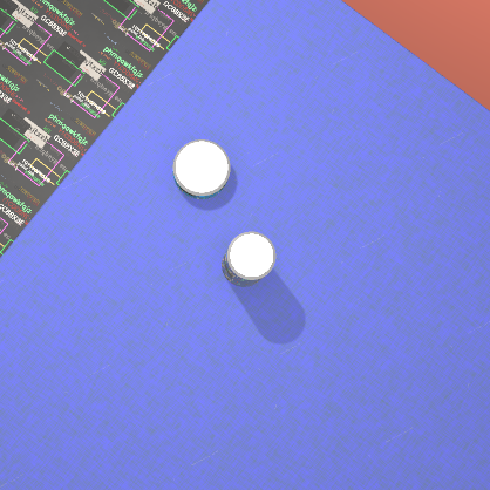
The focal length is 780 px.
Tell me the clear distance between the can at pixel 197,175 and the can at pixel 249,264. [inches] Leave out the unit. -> 3.1
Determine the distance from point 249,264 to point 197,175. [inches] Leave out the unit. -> 7.0
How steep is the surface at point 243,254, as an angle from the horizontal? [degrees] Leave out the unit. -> 0
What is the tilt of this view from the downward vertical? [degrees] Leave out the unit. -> 10
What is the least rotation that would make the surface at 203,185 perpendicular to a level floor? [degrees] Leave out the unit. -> 89
